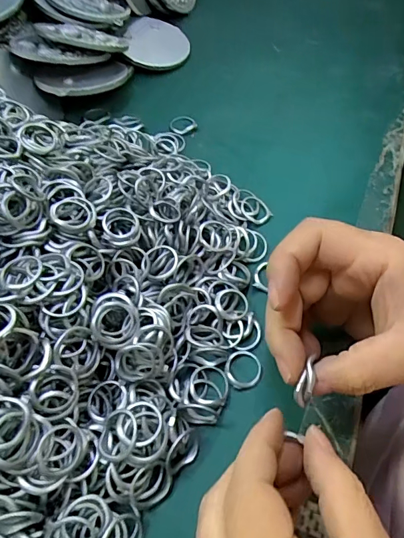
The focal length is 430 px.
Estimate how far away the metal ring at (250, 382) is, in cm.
24.3
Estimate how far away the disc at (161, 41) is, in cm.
41.2
